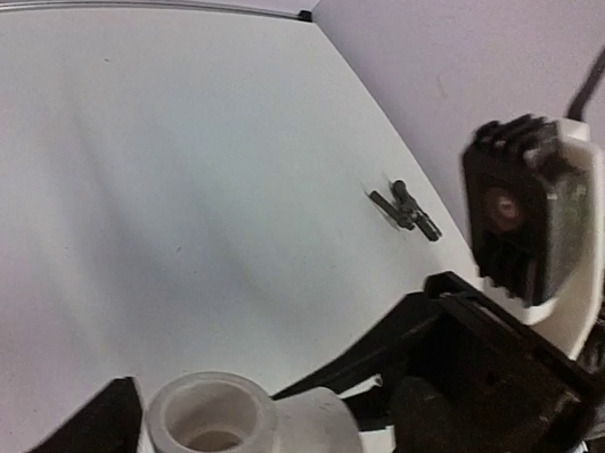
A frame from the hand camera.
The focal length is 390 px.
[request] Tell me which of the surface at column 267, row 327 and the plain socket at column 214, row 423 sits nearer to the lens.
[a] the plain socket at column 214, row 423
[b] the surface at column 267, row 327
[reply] [a] the plain socket at column 214, row 423
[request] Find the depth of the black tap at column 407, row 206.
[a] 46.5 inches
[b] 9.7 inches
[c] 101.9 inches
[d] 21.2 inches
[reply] [d] 21.2 inches
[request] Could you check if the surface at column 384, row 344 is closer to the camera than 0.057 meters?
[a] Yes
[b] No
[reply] [b] No
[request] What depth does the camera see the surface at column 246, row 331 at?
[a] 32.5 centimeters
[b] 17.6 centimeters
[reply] [a] 32.5 centimeters
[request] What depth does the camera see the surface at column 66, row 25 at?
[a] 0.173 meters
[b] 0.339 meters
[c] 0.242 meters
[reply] [b] 0.339 meters
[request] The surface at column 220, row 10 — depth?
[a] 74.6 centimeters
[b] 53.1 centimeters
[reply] [b] 53.1 centimeters
